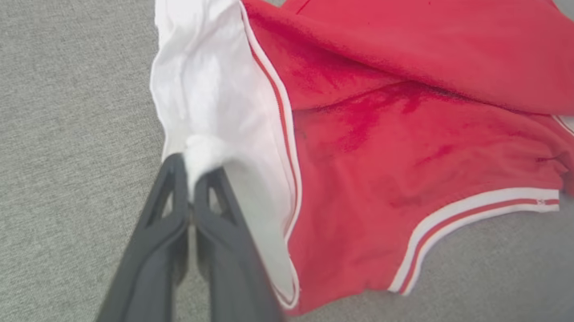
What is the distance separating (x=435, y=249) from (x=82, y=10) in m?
0.284

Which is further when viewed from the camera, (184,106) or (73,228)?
(73,228)

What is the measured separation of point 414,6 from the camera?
33.6 centimetres

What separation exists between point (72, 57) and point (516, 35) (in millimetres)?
336

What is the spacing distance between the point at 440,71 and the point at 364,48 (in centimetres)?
5.5

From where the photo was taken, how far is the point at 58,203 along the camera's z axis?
189mm

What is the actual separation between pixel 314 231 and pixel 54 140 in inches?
6.02

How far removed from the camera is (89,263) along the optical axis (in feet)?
0.600

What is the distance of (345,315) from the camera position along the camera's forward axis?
8.72 inches

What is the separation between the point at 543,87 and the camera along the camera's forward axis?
31.7 cm

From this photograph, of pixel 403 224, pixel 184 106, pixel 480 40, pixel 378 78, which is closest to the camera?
pixel 184 106

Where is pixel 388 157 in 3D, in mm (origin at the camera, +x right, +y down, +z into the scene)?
(61, -3, 256)

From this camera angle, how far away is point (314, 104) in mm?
258

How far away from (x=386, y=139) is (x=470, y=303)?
0.349 ft

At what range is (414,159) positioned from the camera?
262 mm

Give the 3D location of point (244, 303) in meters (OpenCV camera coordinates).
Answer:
(-0.007, 0.023, 0.065)

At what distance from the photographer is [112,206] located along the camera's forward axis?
0.648 feet

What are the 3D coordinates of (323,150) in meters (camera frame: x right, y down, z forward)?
(0.022, -0.007, 0.248)

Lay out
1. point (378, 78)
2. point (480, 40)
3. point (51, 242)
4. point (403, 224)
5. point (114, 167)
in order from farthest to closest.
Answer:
point (480, 40) > point (378, 78) > point (403, 224) > point (114, 167) > point (51, 242)

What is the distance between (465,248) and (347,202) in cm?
8.6

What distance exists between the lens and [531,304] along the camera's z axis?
0.274 metres

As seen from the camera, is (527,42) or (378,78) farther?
(527,42)

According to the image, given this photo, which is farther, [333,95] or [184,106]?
[333,95]
